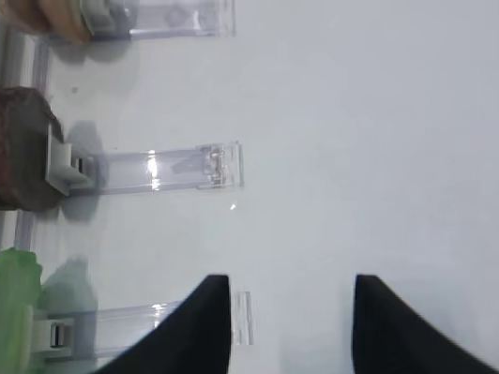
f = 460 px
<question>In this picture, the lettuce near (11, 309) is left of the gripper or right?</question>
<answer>left</answer>
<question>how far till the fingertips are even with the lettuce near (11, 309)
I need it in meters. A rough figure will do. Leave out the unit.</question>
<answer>0.13</answer>
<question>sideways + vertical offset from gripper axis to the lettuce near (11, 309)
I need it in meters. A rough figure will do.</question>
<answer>left 0.17, then down 0.09</answer>
